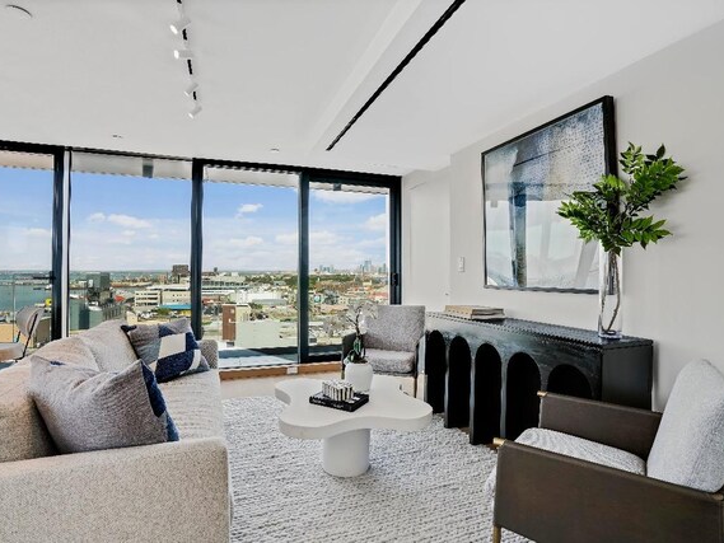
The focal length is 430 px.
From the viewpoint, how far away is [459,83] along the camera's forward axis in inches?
103

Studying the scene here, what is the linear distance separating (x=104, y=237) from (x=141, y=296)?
0.74 m

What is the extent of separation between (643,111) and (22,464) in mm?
3059

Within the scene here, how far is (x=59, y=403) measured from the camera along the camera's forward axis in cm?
136

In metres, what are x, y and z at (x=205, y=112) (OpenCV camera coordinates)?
(-1.21, -1.23, 3.28)

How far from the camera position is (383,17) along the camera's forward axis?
2047 mm

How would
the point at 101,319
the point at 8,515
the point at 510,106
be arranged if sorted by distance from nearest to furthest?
the point at 8,515 < the point at 510,106 < the point at 101,319

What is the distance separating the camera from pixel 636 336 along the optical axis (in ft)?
7.56

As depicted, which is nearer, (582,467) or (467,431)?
(582,467)

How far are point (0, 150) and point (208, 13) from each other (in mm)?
3513

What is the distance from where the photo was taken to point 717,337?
1942mm

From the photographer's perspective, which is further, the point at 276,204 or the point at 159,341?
the point at 276,204

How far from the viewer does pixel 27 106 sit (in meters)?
3.15

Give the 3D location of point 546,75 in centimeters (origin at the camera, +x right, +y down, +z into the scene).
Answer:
(107, -114, 249)

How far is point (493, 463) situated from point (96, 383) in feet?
7.57

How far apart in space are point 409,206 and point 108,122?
335cm

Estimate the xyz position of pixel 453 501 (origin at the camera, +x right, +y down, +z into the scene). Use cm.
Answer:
(47, 119, 222)

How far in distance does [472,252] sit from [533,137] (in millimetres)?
1052

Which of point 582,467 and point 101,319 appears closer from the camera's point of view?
point 582,467

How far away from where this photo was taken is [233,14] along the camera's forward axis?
2.02m

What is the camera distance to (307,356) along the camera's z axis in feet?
17.1

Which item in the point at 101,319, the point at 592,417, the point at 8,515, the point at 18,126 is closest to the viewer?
the point at 8,515

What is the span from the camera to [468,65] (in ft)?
7.82
